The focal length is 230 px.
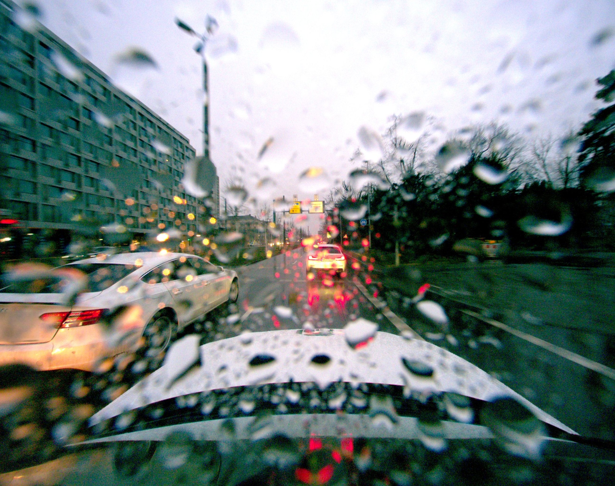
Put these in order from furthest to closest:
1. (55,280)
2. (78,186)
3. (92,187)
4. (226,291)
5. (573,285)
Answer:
(92,187) → (78,186) → (573,285) → (226,291) → (55,280)

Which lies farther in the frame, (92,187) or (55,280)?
(92,187)

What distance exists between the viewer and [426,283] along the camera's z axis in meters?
8.81

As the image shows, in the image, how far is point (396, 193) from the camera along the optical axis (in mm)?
23134

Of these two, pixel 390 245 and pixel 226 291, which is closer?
pixel 226 291

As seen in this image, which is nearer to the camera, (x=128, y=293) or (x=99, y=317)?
(x=99, y=317)

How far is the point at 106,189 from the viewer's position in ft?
138

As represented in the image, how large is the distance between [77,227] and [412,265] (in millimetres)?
48757

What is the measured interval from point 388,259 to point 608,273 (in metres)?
9.01

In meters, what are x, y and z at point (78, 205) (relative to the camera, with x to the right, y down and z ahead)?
(-37.28, -5.72, 36.79)

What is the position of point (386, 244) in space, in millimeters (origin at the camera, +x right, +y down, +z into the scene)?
(5974, 227, 18415)

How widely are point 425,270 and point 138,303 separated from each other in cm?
1260

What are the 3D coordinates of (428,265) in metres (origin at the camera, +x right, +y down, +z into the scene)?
(7.21, 1.45, 14.23)

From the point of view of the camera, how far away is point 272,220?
107 ft

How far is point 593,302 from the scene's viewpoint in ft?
18.0

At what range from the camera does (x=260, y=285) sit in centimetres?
847

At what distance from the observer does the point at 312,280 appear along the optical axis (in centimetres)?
964

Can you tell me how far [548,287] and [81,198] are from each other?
54.5 metres

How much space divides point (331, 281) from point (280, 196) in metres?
24.6

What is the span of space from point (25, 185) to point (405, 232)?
23.8 metres

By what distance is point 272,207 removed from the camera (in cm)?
3258

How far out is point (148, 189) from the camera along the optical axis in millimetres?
12226

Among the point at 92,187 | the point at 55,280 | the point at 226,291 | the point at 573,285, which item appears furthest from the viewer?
the point at 92,187
